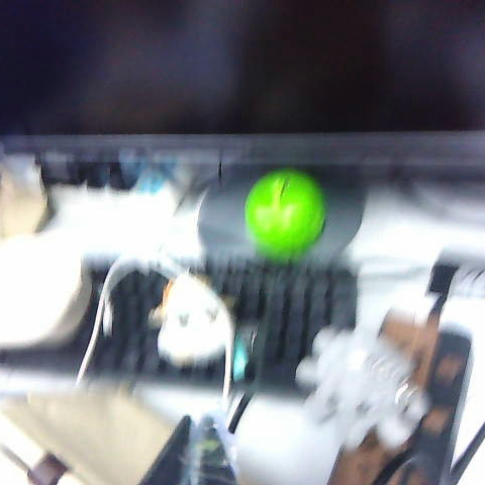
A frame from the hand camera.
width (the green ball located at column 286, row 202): 8.1 centimeters
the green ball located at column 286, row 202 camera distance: 44.1 centimeters
